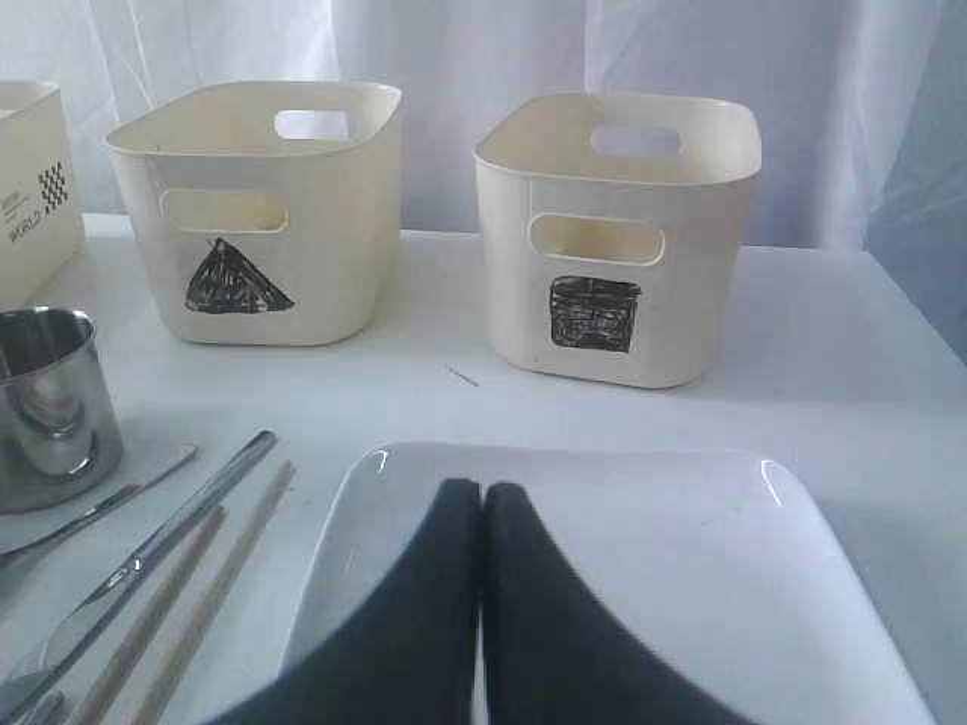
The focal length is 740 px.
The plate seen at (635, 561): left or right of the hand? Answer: right
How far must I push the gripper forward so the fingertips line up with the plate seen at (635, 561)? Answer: 209 millimeters
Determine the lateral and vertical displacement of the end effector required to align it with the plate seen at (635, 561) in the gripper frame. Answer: right by 80 millimeters; down by 167 millimeters
